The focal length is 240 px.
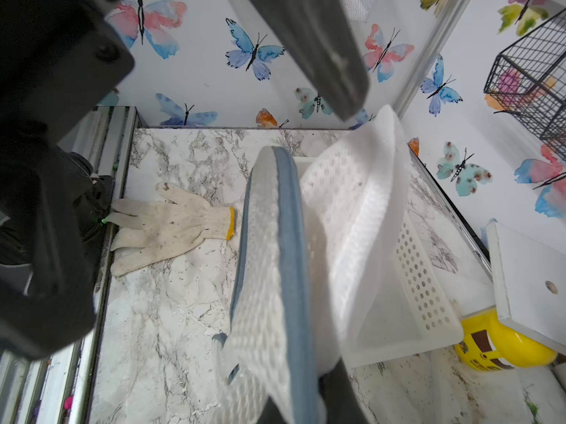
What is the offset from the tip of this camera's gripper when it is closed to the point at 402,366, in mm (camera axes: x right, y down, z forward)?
(181, 179, 268)

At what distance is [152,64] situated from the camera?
54.2 centimetres

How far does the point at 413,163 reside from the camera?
66.8 cm

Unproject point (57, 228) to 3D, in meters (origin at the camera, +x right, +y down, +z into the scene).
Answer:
(-0.077, 0.005, 0.089)

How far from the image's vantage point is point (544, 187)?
16.58 inches

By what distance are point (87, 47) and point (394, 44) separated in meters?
0.717

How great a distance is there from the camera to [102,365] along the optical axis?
1.070 ft

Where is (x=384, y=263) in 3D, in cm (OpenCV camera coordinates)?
(3.7, 1.7, 8.2)

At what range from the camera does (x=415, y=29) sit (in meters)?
0.570

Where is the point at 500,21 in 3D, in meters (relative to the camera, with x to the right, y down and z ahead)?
(0.457, -0.374, 0.457)

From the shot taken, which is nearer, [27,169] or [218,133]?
[27,169]

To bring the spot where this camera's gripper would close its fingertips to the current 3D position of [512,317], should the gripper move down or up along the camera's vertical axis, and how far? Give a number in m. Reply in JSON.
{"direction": "down", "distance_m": 0.068}

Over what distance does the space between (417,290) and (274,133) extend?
47.3 cm

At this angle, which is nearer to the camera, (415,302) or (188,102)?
(415,302)

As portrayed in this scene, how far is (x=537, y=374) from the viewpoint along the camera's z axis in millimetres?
379

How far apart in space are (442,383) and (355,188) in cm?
43.3

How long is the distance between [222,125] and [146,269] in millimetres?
425

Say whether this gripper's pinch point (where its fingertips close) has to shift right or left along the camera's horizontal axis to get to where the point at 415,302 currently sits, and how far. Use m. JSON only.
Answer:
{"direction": "right", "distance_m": 0.229}

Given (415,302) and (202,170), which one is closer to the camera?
(415,302)

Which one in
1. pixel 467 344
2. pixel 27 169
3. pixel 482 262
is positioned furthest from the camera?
pixel 482 262

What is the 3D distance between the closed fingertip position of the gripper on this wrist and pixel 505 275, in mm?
349

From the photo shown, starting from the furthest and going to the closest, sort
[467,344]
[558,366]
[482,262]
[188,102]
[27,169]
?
[188,102], [482,262], [558,366], [467,344], [27,169]

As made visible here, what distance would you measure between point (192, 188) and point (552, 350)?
59.9cm

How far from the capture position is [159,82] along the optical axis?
1.878ft

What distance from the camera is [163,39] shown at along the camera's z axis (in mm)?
509

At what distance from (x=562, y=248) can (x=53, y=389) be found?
0.815 metres

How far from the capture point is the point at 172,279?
395 millimetres
